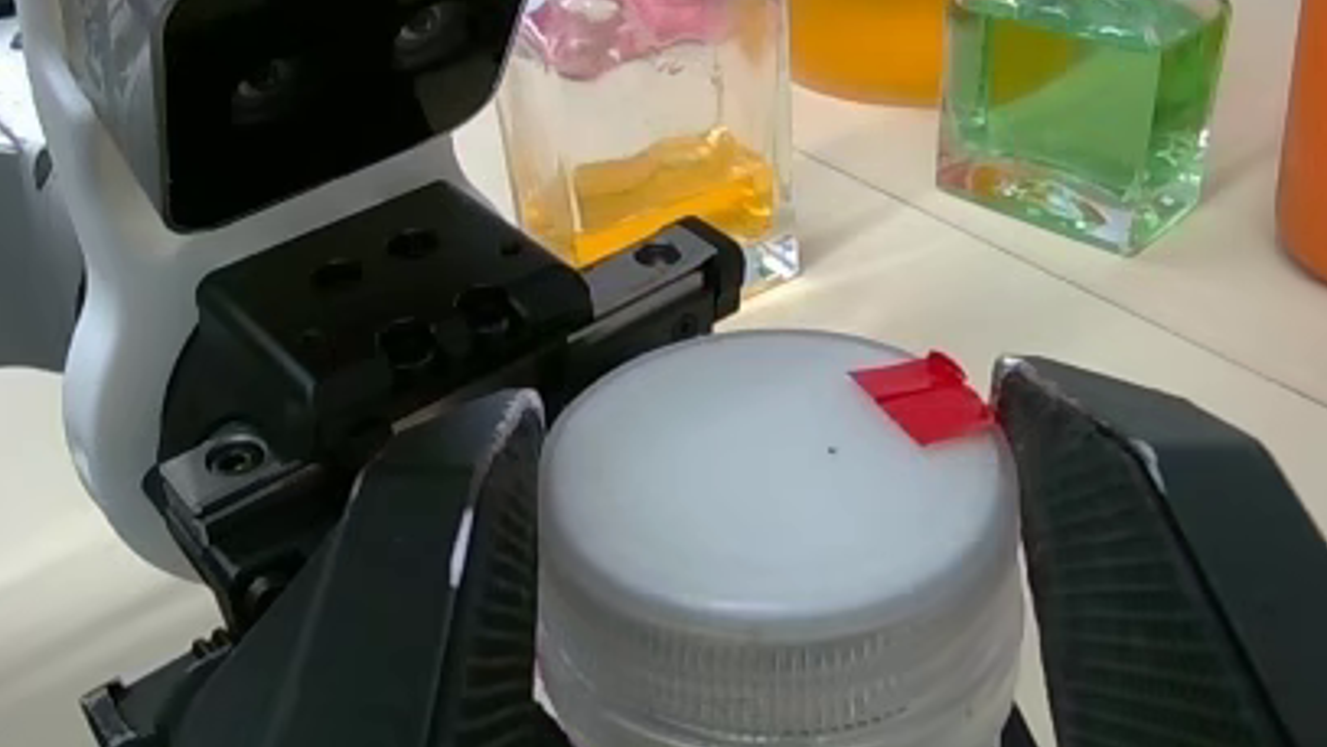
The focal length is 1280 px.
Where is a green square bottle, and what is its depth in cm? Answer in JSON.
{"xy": [1087, 89], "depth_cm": 44.1}
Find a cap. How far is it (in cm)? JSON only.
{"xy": [777, 497], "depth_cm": 9.5}
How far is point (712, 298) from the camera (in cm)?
17.2
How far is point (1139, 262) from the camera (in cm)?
45.4
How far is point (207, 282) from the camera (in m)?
0.150
